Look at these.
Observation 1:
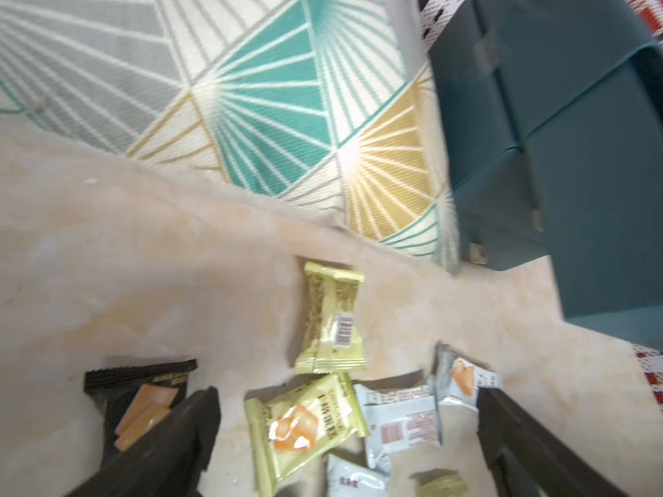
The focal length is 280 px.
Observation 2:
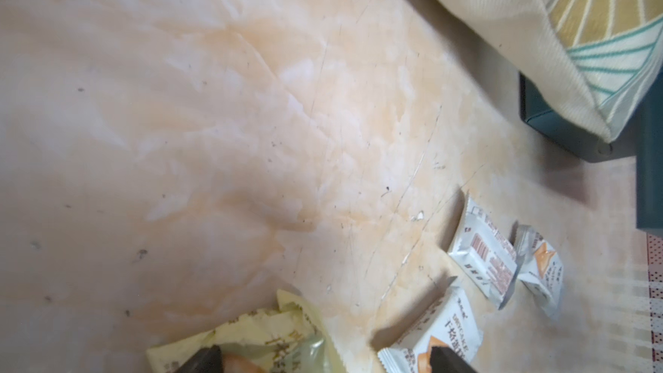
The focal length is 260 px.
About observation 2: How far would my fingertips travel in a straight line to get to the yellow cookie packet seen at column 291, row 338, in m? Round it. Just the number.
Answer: 0.02
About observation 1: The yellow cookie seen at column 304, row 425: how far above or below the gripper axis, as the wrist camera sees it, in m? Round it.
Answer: down: 0.10
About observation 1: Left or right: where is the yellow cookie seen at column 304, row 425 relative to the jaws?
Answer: left
